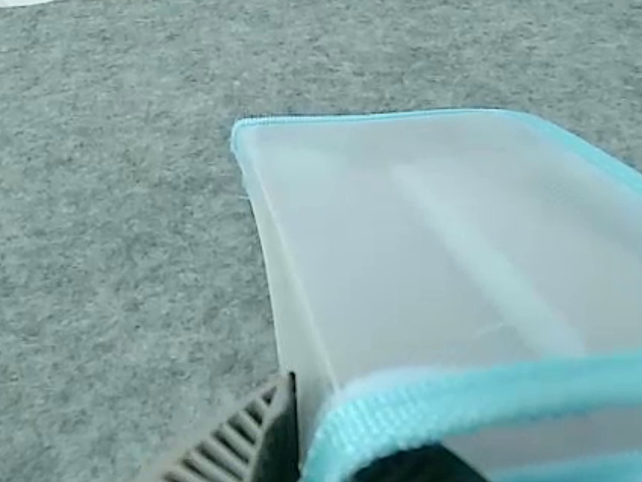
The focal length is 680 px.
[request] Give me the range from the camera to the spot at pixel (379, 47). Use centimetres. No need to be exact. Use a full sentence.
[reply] The camera is separated from the spot at pixel (379, 47) by 35 cm.
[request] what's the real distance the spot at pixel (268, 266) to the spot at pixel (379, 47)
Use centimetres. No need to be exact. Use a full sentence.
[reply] The distance of the spot at pixel (268, 266) from the spot at pixel (379, 47) is about 17 cm.
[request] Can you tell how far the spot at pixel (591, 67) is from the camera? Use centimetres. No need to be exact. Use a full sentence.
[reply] Measured from the camera, the spot at pixel (591, 67) is 33 cm away.
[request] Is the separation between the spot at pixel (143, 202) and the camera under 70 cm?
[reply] yes
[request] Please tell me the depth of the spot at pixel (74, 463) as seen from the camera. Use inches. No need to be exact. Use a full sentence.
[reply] The spot at pixel (74, 463) sits 8 in from the camera.
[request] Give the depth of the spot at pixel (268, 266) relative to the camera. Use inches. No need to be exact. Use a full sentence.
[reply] Relative to the camera, the spot at pixel (268, 266) sits at a depth of 9 in.
